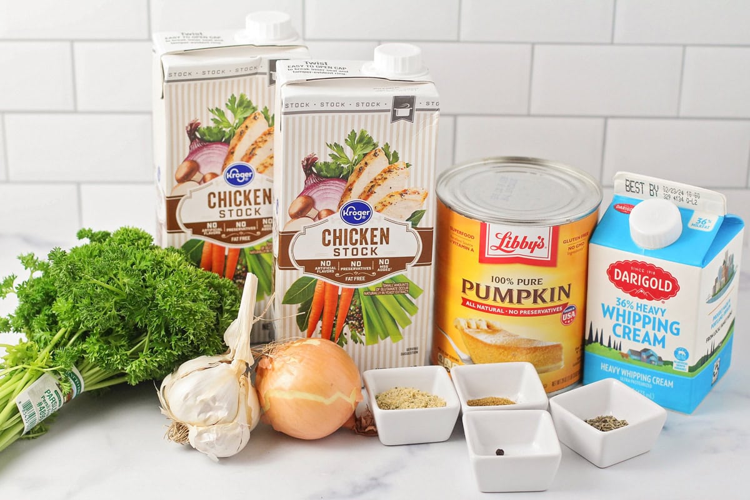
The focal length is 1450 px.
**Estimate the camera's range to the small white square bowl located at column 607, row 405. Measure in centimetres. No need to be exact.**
Maybe 87 centimetres.

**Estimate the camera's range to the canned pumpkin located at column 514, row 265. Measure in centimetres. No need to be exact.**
Maybe 86 centimetres.

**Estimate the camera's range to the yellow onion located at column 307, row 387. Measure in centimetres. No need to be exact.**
Maybe 83 centimetres.

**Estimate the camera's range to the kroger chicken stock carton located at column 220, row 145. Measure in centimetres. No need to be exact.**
Maybe 90 centimetres.

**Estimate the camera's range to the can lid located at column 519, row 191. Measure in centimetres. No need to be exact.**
Maybe 90 centimetres.

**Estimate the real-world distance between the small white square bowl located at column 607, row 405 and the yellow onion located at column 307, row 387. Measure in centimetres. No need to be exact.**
It comes to 18 centimetres.

